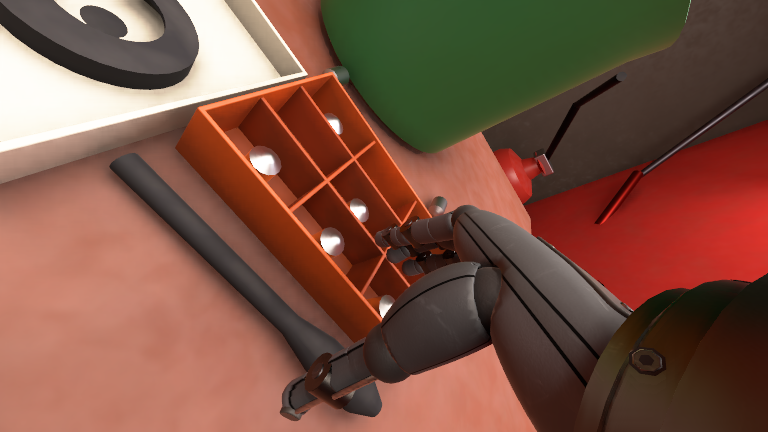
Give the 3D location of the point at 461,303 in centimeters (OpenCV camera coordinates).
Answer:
(2.1, 2.3, 7.4)

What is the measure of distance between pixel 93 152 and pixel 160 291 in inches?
3.11

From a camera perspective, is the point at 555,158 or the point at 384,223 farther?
the point at 555,158

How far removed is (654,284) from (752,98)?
1.231 meters

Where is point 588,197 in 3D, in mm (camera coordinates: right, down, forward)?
(1490, -135, 2024)

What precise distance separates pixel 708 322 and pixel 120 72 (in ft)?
0.790

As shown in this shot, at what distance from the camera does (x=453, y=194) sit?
18.81 inches

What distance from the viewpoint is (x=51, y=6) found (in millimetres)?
137

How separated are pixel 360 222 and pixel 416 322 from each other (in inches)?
5.58

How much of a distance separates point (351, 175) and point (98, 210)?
0.161 meters

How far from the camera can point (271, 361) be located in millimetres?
174

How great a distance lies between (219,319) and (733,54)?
264.0 centimetres

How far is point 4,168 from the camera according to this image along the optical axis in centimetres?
11.2

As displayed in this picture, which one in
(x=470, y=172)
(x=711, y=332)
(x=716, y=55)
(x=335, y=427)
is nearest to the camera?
(x=711, y=332)

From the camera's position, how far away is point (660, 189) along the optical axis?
1684 mm

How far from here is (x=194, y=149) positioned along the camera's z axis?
168mm

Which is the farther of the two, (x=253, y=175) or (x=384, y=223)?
(x=384, y=223)

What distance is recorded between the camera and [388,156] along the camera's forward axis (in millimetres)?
276

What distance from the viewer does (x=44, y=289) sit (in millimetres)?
118

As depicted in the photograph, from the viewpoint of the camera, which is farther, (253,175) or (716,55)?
(716,55)

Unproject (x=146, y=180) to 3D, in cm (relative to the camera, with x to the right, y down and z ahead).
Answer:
(-12.5, -1.9, 14.6)

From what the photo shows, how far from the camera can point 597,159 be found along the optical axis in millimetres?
2055

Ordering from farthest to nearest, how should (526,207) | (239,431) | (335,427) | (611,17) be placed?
(526,207) > (611,17) > (335,427) > (239,431)
